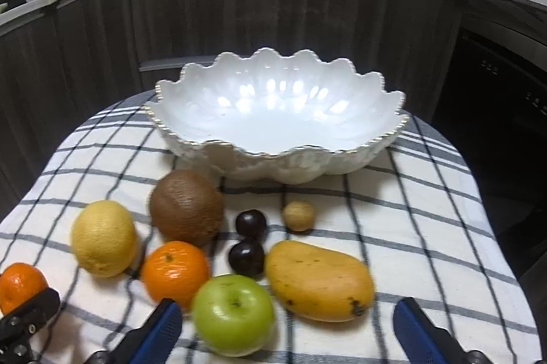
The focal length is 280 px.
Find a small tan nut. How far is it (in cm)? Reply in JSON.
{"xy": [298, 216], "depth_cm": 21.6}
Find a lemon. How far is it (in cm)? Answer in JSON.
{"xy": [103, 238], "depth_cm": 15.6}
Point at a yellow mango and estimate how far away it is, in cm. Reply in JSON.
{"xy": [319, 280], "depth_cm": 16.0}
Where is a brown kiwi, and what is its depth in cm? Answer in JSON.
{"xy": [187, 207], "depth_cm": 18.3}
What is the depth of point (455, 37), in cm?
55.2
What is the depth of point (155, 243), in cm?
21.0
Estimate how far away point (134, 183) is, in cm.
25.7
